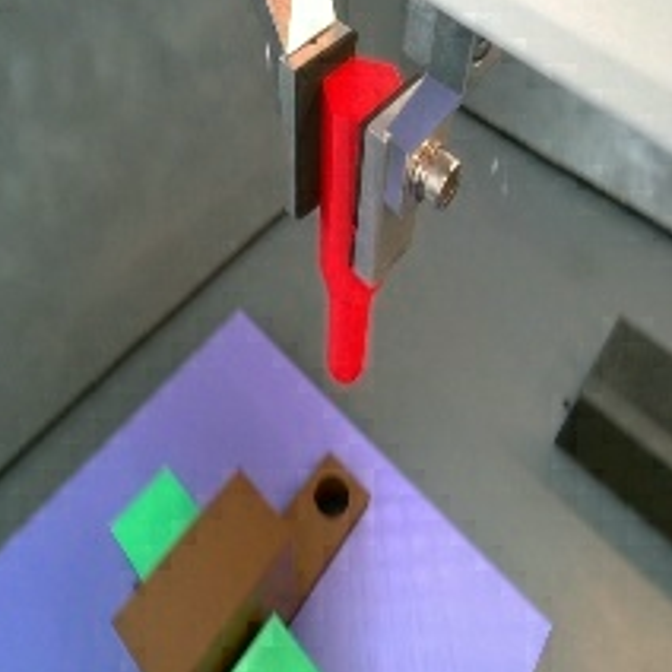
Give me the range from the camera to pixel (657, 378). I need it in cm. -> The camera is 36.9 centimetres from pixel (657, 378).
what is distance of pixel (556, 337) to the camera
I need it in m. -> The camera is 0.414 metres from pixel (556, 337).
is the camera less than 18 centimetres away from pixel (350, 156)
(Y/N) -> Y
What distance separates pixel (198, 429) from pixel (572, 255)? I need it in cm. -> About 35.7 centimetres.
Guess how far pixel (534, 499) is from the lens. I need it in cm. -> Close to 34.5 centimetres.
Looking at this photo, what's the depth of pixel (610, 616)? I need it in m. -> It's roughly 0.311 metres from the lens.
